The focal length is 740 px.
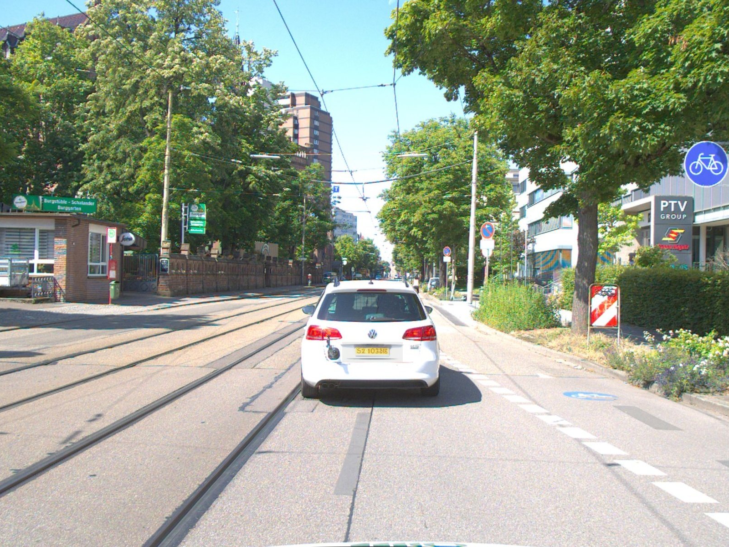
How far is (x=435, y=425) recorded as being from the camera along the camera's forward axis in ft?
24.5

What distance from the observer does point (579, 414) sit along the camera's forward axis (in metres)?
8.45

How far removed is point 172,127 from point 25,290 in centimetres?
1857

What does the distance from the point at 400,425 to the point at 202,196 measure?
39761mm

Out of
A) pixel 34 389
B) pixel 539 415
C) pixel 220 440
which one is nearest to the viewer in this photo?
pixel 220 440

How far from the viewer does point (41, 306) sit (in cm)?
2820

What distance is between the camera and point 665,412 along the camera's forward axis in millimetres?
8768

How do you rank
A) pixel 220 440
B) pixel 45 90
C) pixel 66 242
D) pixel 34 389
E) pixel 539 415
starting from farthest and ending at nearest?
pixel 66 242 > pixel 45 90 > pixel 34 389 > pixel 539 415 > pixel 220 440

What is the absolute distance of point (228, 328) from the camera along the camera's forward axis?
2043 cm

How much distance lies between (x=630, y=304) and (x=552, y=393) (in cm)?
1504

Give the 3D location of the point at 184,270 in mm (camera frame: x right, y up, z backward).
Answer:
(-10534, 175, -43078)

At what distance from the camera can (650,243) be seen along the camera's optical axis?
35251mm

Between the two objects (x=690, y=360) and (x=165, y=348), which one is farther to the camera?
(x=165, y=348)

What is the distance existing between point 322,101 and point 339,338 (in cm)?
938

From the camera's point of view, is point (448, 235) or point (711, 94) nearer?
point (711, 94)

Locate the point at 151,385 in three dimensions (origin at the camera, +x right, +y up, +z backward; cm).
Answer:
(-286, -144, -994)

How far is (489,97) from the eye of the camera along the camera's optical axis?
15.1 metres

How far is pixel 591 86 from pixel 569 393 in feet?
15.0

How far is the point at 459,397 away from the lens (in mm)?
9398

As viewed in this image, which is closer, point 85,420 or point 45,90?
point 85,420

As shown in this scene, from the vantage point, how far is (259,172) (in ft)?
206

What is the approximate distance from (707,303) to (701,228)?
77.7ft

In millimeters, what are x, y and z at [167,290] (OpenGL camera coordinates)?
(-10597, -850, -39761)
